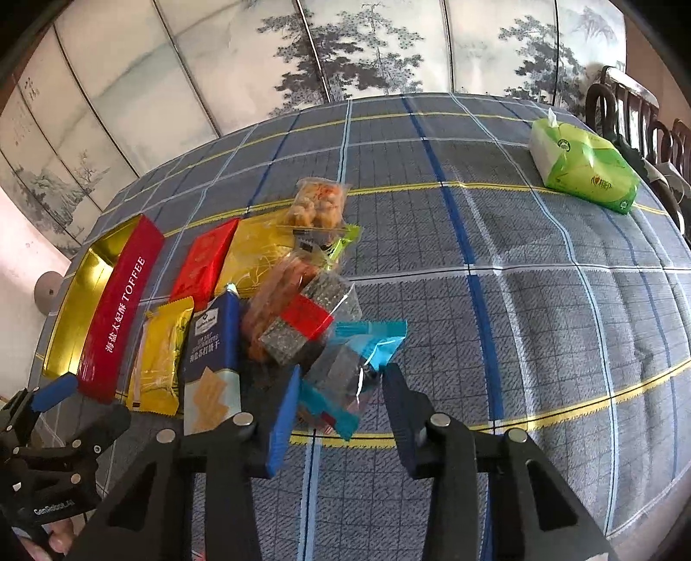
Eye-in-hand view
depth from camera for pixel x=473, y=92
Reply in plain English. Its depth is about 29 inches.
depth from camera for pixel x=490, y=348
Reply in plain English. Its depth is about 6 inches.
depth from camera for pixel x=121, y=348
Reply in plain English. Its depth is about 8 inches.
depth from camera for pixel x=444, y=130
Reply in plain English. Its depth is about 12 inches.
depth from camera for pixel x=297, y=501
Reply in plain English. Its depth is about 5 inches.
